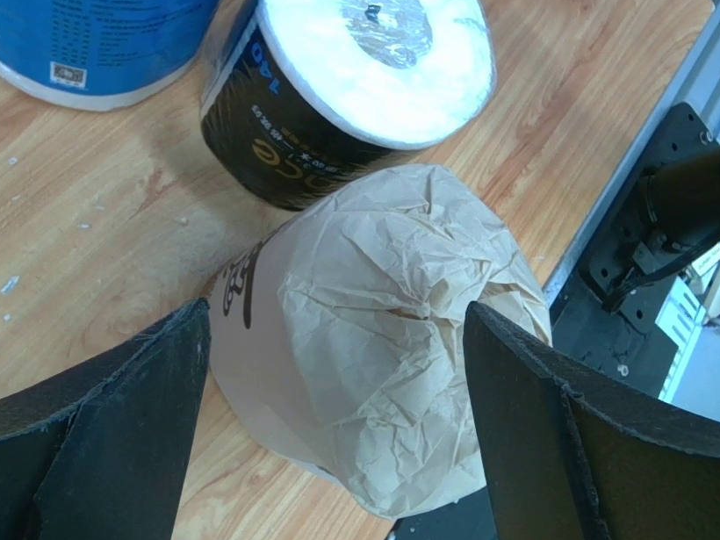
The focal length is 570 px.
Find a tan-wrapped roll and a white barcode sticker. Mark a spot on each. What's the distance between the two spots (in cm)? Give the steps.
Tan-wrapped roll: pixel (376, 334), depth ≈ 16.5 cm
White barcode sticker: pixel (68, 75), depth ≈ 22.6 cm
Offset across the image ≈ 15.1 cm
Depth offset = 22.6 - 16.5 = 6.1 cm
Straight-line distance = √(offset across the image² + depth offset²) = √(15.1² + 6.1²) = 16.3 cm
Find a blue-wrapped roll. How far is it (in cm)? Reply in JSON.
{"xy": [85, 4], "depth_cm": 18.4}
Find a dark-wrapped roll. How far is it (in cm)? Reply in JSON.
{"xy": [350, 62], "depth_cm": 20.5}
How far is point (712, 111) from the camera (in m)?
0.489
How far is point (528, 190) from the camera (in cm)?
37.4
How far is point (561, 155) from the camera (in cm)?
39.5
